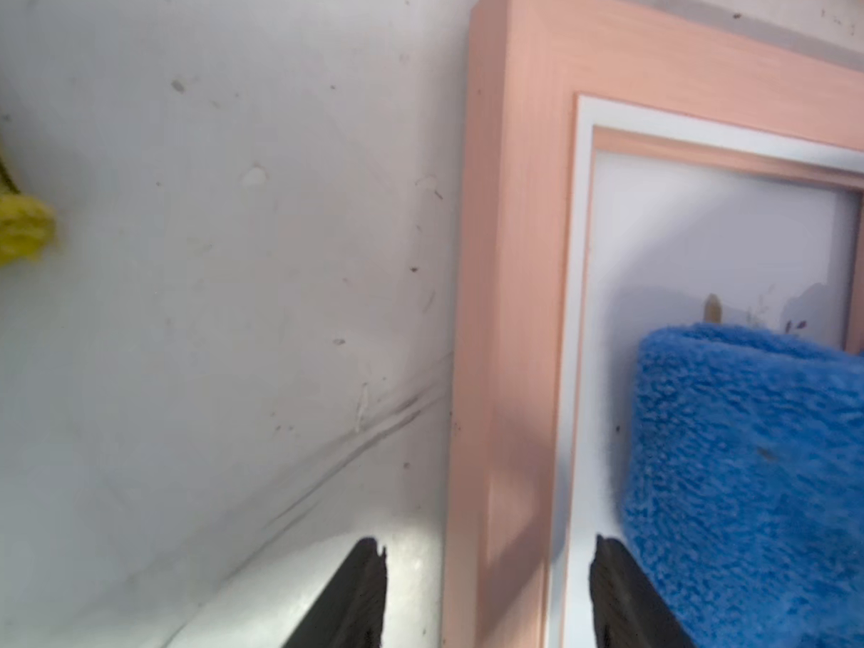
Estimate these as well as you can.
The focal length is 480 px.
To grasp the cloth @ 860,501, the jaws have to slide right.
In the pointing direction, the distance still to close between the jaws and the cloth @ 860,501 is 0.6 cm.
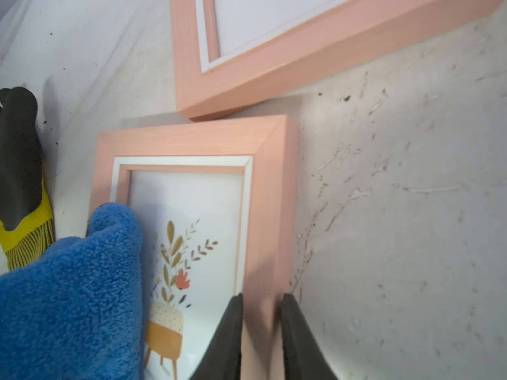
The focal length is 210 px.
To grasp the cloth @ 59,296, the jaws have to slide left.
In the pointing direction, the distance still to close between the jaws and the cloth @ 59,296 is 1.1 cm.
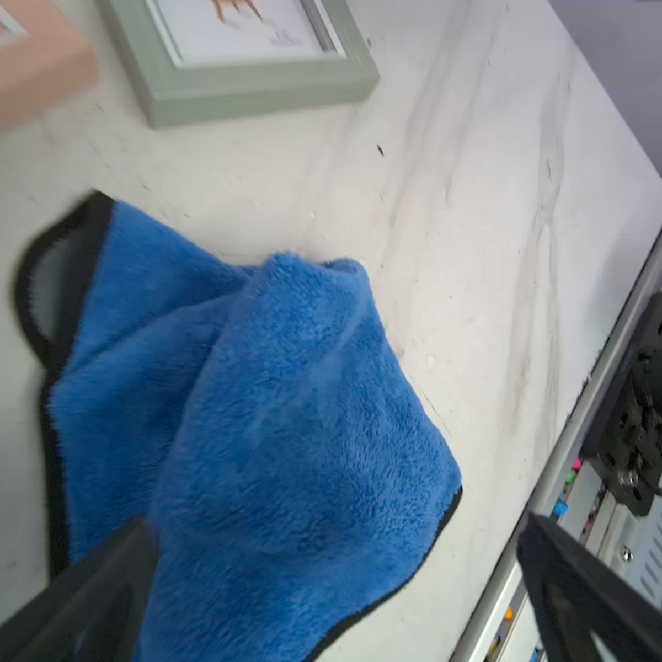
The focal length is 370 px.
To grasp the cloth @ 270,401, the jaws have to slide left.
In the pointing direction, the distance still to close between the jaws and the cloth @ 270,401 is 4.3 cm.
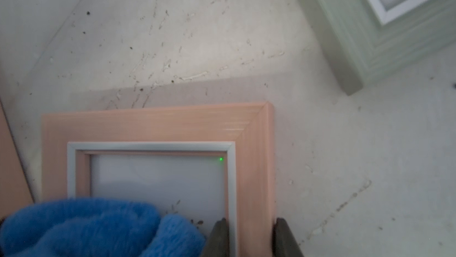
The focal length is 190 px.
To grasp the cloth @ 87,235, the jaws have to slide left.
